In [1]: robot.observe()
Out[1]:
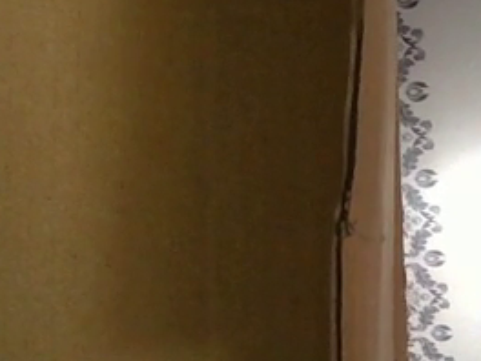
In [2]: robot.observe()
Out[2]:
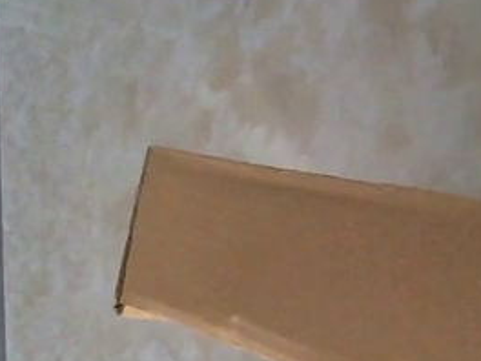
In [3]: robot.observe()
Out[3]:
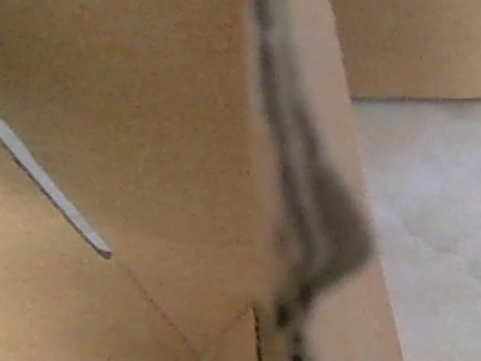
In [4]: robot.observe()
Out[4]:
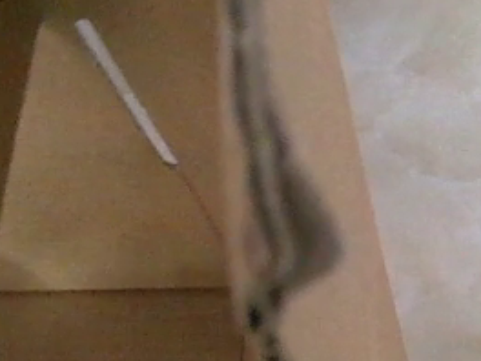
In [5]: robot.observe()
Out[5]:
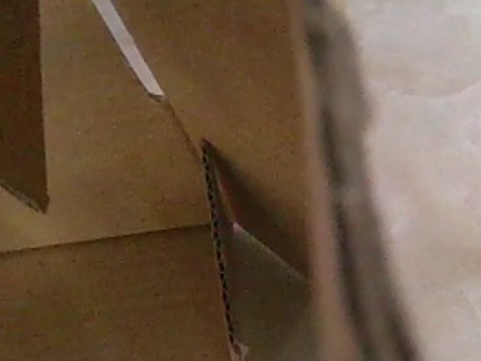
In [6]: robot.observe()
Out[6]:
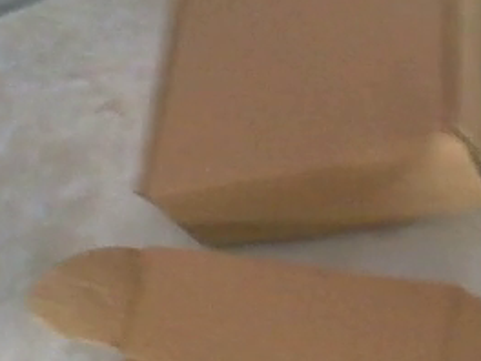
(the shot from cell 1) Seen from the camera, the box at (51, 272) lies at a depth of 5.6 in.
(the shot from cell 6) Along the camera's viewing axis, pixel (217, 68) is 13.4 in out.
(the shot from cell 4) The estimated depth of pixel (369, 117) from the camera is 8.3 in.
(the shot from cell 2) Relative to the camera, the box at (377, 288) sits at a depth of 5.8 in.
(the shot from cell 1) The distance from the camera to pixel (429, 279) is 19.9 in.
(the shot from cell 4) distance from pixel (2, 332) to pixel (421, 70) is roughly 5.5 in
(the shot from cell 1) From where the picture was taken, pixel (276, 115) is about 5.3 in away.
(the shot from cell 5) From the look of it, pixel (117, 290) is 7.7 in from the camera.
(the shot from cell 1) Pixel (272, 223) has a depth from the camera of 5.3 in.
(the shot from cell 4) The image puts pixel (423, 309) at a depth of 7.2 in.
